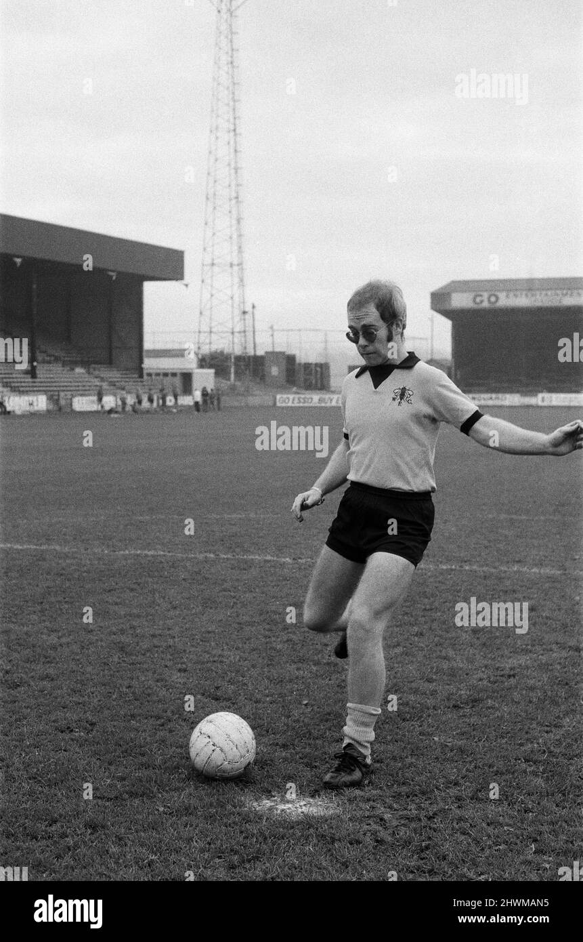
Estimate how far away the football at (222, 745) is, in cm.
392.4
